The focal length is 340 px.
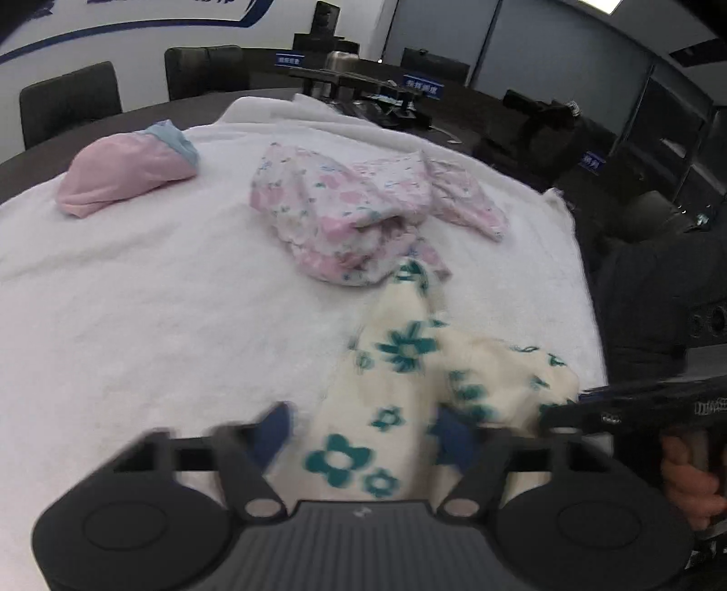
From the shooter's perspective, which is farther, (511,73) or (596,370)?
(511,73)

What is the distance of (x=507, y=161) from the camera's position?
0.691 metres

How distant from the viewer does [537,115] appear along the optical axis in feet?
2.376

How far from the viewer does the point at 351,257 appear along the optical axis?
20.4 centimetres

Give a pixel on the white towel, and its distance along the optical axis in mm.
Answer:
(159, 295), 200 mm

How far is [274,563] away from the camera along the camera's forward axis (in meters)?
0.042

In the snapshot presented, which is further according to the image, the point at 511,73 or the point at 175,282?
the point at 511,73

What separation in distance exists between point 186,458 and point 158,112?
0.924m

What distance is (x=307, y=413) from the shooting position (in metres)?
0.170

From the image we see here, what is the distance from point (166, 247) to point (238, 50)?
1.794 meters

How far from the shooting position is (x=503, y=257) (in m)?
0.352

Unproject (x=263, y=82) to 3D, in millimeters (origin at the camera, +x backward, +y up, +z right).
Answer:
(-1681, 1589, -642)

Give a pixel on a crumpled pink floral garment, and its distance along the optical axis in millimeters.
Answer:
(354, 218), 199 millimeters

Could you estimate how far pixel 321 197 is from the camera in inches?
8.45

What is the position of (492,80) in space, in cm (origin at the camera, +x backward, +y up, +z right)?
(-304.0, 299.8, 155.8)

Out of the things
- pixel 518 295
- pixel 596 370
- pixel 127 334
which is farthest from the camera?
pixel 518 295

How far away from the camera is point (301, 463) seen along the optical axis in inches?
5.70

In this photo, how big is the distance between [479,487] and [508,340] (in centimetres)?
20.6

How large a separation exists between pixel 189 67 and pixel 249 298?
1.574 metres
